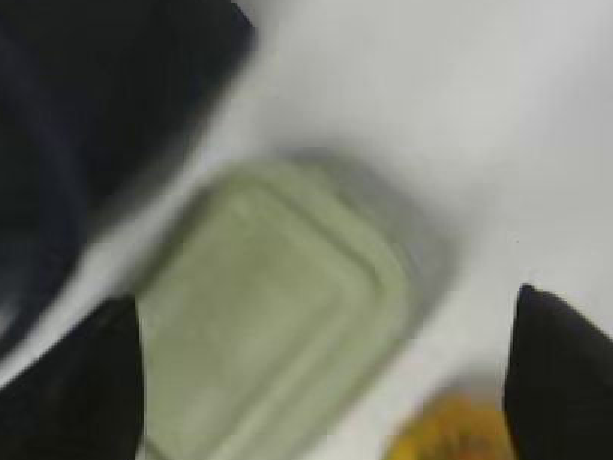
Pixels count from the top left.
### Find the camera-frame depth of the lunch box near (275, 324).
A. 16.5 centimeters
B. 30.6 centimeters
B

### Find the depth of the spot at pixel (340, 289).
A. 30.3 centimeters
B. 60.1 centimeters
A

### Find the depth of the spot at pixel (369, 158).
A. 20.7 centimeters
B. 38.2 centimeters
B

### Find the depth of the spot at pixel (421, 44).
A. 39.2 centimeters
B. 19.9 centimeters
A

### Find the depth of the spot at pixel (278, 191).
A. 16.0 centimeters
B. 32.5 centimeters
B

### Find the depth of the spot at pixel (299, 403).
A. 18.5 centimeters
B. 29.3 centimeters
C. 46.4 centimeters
B

